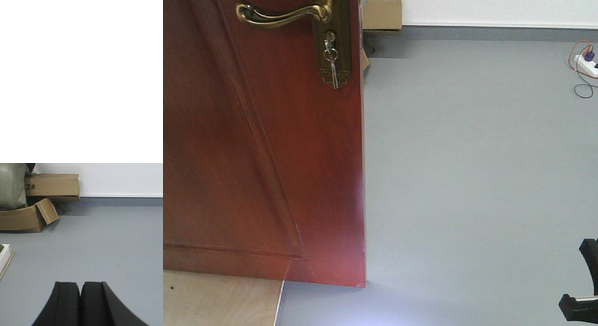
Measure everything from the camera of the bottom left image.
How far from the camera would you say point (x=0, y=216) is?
I'd say 1.72 m.
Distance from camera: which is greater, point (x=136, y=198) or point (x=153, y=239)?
It would be point (x=136, y=198).
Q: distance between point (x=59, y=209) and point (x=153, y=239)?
It comes to 1.05 m.
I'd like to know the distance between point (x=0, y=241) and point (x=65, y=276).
About 0.74 m apart.
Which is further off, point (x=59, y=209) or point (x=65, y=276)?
I'd go with point (x=59, y=209).
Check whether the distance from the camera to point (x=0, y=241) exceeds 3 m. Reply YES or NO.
NO
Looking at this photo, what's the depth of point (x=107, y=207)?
Point (x=107, y=207) sits about 2.24 m away.
